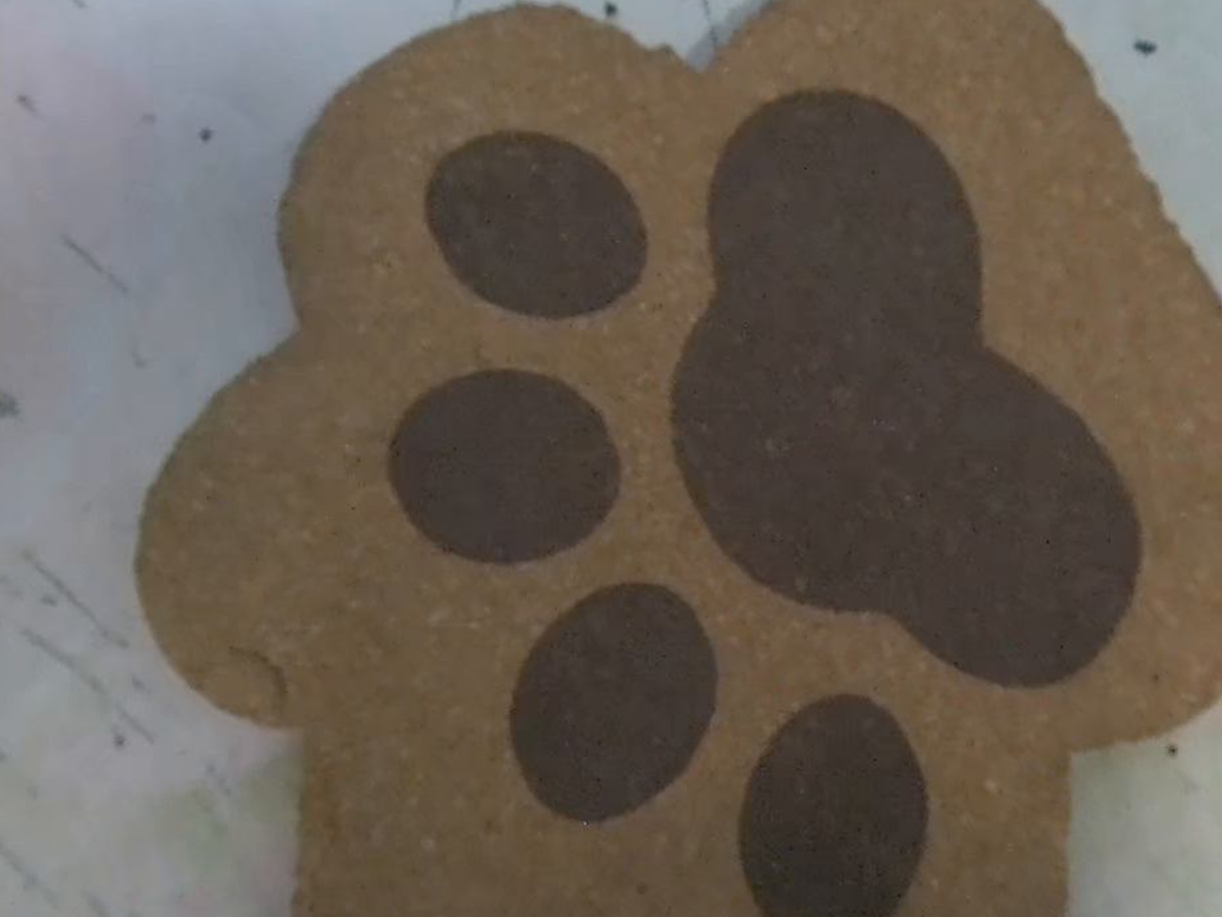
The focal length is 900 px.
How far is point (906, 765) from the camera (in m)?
0.10
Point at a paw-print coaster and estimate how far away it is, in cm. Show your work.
Position in the image: (749, 486)
Opposite edges: (304, 754), (1194, 260)
Size in the image = √((1194 − 304)² + (754 − 260)²) = 1018 px
Actual size ≈ 11.4 cm
Distance = focal length × actual size ÷ size in the image = 900 × 11.4 ÷ 1018 = 10.1 cm
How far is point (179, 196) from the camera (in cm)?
10.8
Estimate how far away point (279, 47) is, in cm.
11.0
